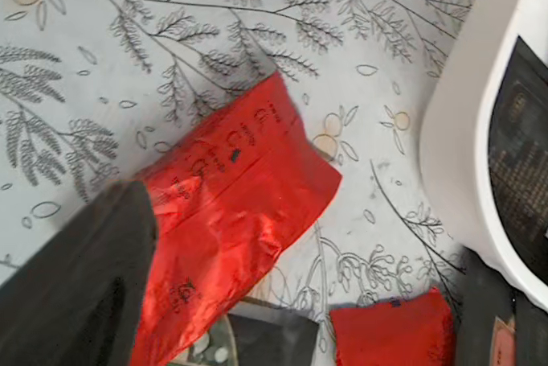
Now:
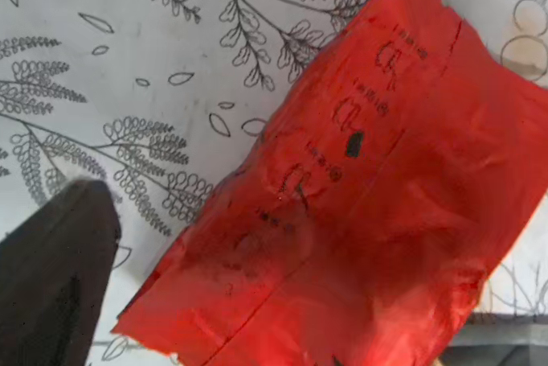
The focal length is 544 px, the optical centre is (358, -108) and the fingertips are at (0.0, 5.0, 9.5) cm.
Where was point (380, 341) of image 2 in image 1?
[216, 270]
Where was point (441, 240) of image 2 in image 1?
[260, 225]
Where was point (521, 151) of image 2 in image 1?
[310, 195]
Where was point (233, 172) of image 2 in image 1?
[140, 171]
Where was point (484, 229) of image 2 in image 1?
[282, 227]
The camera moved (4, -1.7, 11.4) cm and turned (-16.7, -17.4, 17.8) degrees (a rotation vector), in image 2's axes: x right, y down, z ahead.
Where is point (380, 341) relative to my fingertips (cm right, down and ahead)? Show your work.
In image 1: (216, 270)
Lens distortion: small
With the camera's turn undone = (216, 270) rotated by (16.7, 17.4, -17.8) degrees = (473, 68)
Parallax in y = 68 - 341 = -273 px
Pixels from centre = 68 - (-108) = 176 px
Depth = (focal length * move down - pixels from centre * move ahead) / parallax = (544 * (-1.7) - 176 * 11.4) / (-273) = (-924.8 - 2006.4) / (-273) = -2931.2 / (-273) = 10.7 cm
Right of the camera: about 0.4 cm
Down from the camera: about 8.2 cm
From the fingertips = (right, down, depth) - fingertips = (0.4, 8.2, 10.7) - (0.0, 5.0, 9.5) = (0.4, 3.2, 1.2) cm
Between the fingers? no
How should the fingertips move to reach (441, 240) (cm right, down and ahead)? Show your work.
In image 1: (260, 225)
Lens distortion: small
With the camera's turn undone = (260, 225) rotated by (16.7, 17.4, -17.8) degrees = (500, 28)
Parallax in y = 28 - 240 = -212 px
Pixels from centre = 28 - (-108) = 136 px
Depth = (focal length * move down - pixels from centre * move ahead) / parallax = (544 * (-1.7) - 136 * 11.4) / (-212) = (-924.8 - 1550.4) / (-212) = -2475.2 / (-212) = 11.7 cm
Right of the camera: about 1.8 cm
Down from the camera: about 7.0 cm
From the fingertips = (right, down, depth) - fingertips = (1.8, 7.0, 11.7) - (0.0, 5.0, 9.5) = (1.8, 2.0, 2.2) cm
Between the fingers? no
